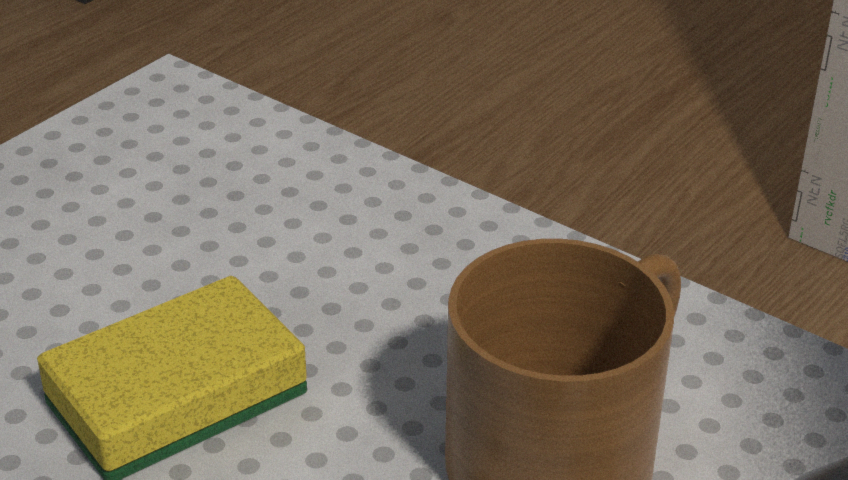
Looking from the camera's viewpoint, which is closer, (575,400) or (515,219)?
(575,400)

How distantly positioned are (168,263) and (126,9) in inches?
83.11

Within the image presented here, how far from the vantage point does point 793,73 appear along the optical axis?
2.56m

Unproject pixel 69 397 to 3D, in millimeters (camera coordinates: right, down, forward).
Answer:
(-142, 63, 593)

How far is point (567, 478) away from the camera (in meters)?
0.55

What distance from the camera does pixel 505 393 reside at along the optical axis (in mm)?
532

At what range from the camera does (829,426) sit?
2.032 feet

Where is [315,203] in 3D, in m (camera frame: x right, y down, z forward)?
(-0.055, -0.018, 0.746)

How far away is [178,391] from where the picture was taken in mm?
594

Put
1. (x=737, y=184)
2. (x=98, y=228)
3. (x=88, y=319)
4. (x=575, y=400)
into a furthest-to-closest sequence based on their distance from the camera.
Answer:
(x=737, y=184) → (x=98, y=228) → (x=88, y=319) → (x=575, y=400)

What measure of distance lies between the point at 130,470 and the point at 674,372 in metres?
0.23

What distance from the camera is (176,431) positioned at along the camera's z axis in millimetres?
596

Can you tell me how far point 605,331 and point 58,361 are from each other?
224 mm

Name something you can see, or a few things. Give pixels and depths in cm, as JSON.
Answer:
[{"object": "sponge", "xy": [172, 376], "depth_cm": 60.2}]

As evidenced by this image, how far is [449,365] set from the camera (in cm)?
56.2

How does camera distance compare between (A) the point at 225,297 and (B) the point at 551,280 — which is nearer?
(B) the point at 551,280

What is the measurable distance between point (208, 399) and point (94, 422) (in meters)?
0.05

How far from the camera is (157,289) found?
690 mm
